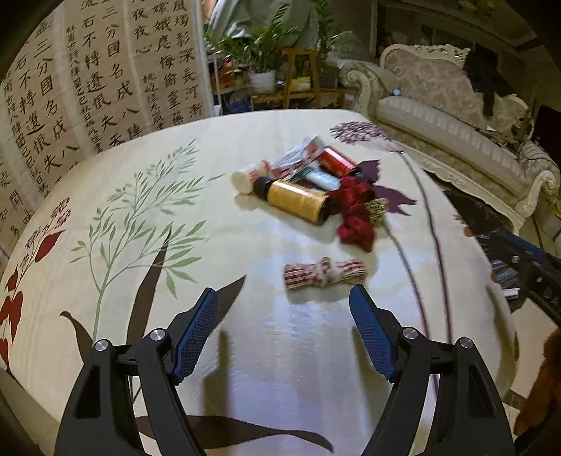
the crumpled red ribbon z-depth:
16 cm
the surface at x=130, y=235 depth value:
17 cm
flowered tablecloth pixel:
x=141, y=246
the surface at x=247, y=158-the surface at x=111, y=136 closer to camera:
the surface at x=247, y=158
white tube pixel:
x=250, y=173
